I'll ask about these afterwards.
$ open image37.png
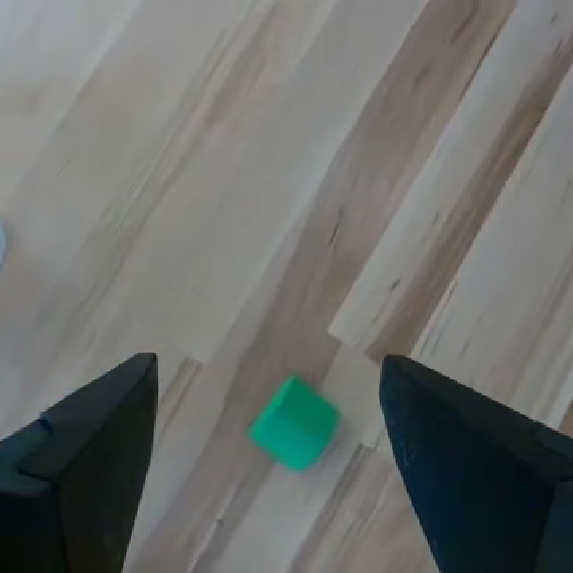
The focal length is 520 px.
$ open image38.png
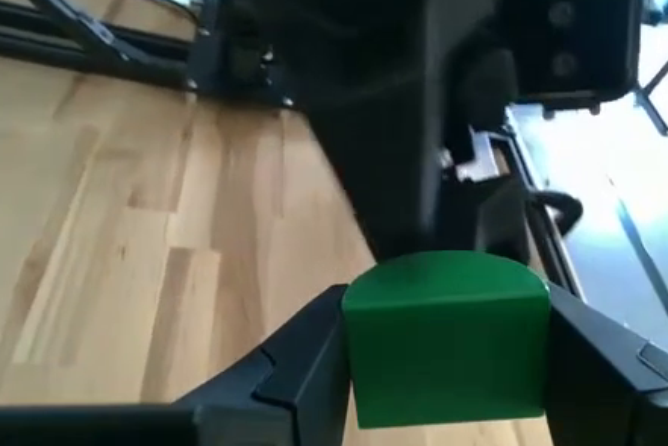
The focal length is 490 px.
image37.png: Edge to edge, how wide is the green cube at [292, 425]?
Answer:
Around 0.036 metres
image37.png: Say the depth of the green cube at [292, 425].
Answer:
Around 0.250 metres
